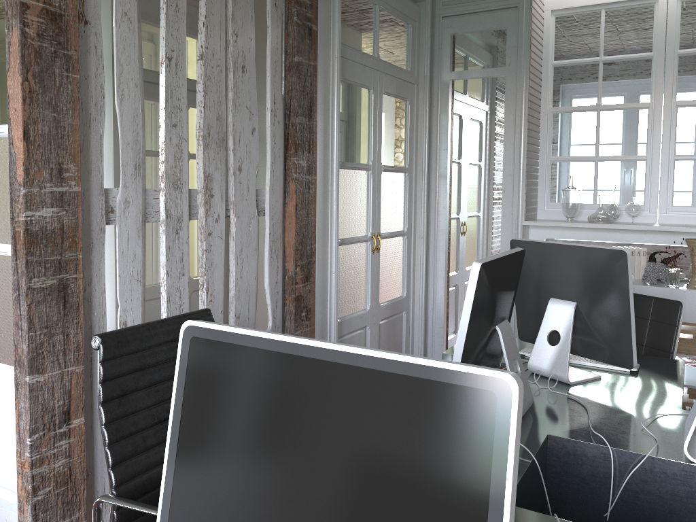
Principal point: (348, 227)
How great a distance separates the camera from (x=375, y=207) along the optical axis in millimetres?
3539

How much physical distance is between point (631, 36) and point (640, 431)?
291 cm

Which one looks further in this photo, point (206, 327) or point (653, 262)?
point (653, 262)

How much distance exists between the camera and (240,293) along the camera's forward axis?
2.52 metres

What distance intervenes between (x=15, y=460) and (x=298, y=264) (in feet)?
4.40

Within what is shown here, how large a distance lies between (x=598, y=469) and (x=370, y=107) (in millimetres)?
2348

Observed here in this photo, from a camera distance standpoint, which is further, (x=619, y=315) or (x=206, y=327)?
(x=619, y=315)

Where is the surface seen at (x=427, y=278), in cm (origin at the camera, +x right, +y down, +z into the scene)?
(55, 35, 417)

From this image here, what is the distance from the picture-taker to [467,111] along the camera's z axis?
4850 millimetres

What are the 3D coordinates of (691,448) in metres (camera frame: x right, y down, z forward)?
(0.89, 0.57, 1.55)

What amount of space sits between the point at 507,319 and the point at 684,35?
2.77 metres

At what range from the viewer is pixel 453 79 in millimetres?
4028

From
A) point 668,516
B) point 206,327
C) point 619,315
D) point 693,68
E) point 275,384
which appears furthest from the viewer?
point 693,68

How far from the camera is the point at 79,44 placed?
181cm

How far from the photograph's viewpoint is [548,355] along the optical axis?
215 cm

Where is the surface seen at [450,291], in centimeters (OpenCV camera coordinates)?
(80, 50, 473)

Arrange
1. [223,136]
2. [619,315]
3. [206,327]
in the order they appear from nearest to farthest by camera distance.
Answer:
[206,327], [619,315], [223,136]

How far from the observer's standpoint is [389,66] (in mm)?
3587

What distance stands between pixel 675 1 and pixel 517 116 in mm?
1138

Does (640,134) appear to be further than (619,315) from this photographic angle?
Yes

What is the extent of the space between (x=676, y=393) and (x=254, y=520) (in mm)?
1760

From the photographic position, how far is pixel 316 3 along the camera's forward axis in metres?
2.83

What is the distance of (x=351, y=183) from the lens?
10.8 feet
